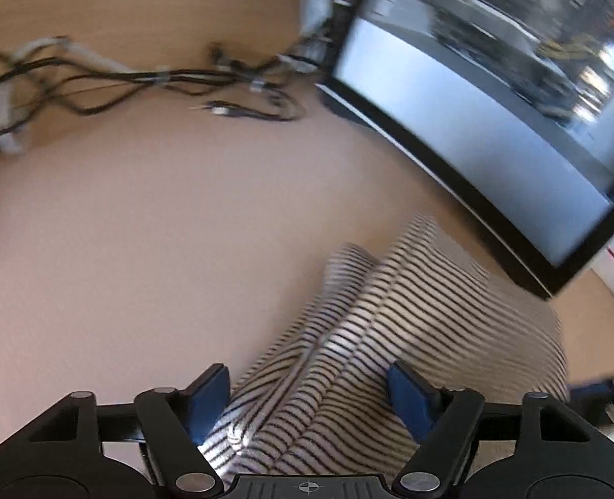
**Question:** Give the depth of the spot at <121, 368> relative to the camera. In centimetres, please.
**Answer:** That's 15.8 cm.

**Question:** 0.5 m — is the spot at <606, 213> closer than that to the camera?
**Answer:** Yes

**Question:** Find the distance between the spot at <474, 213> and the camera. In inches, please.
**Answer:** Roughly 12.8 in from the viewpoint.

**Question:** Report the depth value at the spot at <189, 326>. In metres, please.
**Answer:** That's 0.185 m.

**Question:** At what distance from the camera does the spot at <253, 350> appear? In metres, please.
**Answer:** 0.186 m or so.

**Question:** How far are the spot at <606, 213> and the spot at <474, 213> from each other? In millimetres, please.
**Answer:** 126 mm

